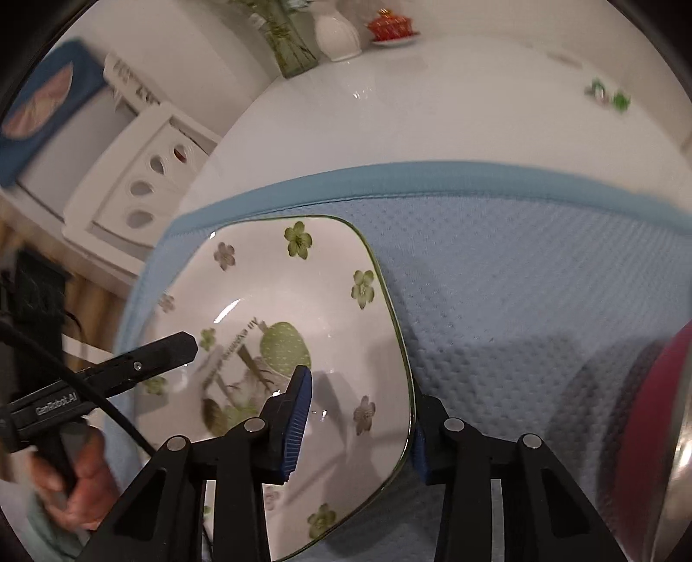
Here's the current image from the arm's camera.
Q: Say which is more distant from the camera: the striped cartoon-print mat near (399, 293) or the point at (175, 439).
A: can't see any striped cartoon-print mat
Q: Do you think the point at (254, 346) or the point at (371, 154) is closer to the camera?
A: point at (254, 346)
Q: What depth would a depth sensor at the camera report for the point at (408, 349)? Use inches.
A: 4.9
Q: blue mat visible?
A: yes
